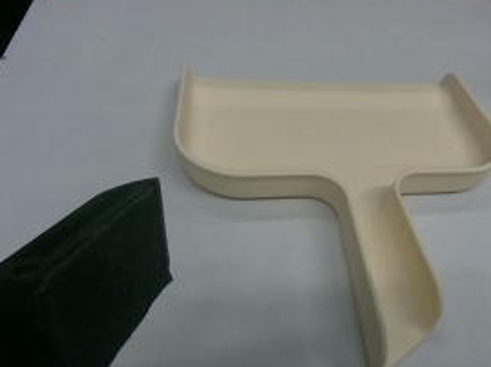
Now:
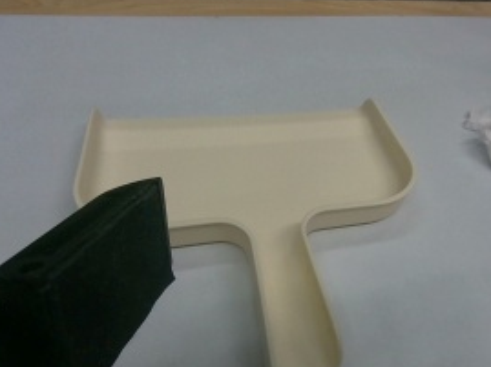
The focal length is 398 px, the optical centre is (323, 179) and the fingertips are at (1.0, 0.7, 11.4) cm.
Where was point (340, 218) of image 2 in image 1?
[429, 182]
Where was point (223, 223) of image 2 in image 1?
[317, 176]
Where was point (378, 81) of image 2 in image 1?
[454, 60]
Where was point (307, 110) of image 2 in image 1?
[387, 81]
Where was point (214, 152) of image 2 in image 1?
[301, 112]
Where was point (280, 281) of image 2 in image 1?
[375, 235]
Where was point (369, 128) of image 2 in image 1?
[451, 102]
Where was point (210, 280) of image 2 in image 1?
[300, 232]
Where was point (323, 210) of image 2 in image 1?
[414, 173]
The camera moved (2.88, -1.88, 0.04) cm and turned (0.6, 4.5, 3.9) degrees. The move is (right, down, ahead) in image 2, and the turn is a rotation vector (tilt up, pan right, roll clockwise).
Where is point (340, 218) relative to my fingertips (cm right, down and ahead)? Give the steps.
Match in image 1: (429, 182)
Lens distortion: small
With the camera's turn undone = (429, 182) rotated by (-0.6, -4.5, -3.9) degrees = (396, 180)
Parallax in x = 396 − 340 = 56 px
Pixels from centre = 396 − 323 = 73 px
Depth = (focal length × move right − pixels from centre × move ahead) / parallax = (398 × 2.88 − 73 × 0.04) / 56 = (1146.24 − 2.92) / 56 = 1143.32 / 56 = 20.4 cm
Right of the camera = (x − centre x) × depth / focal length = (340 − 323) × 20.4 / 398 = 0.9 cm
Down from the camera = (y − centre y) × depth / focal length = (218 − 179) × 20.4 / 398 = 2.0 cm
Offset = (right, down, depth) − fingertips = (0.9, 2.0, 20.4) − (1.0, 0.7, 11.4) = (-0.1, 1.3, 9.0) cm
Would closing now pinch that exact spot? no
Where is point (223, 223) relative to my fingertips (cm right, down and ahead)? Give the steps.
Match in image 1: (317, 176)
Lens distortion: small
With the camera's turn undone = (317, 176) rotated by (-0.6, -4.5, -3.9) degrees = (286, 182)
Parallax in x = 286 − 223 = 63 px
Pixels from centre = 286 − 323 = -37 px
Depth = (focal length × move right − pixels from centre × move ahead) / parallax = (398 × 2.88 − (-37) × 0.04) / 63 = (1146.24 − (-1.48)) / 63 = 1147.72 / 63 = 18.2 cm
Right of the camera = (x − centre x) × depth / focal length = (223 − 323) × 18.2 / 398 = -4.6 cm
Down from the camera = (y − centre y) × depth / focal length = (223 − 179) × 18.2 / 398 = 2.0 cm
Offset = (right, down, depth) − fingertips = (-4.6, 2.0, 18.2) − (1.0, 0.7, 11.4) = (-5.6, 1.3, 6.8) cm
Would closing now pinch that exact spot? no
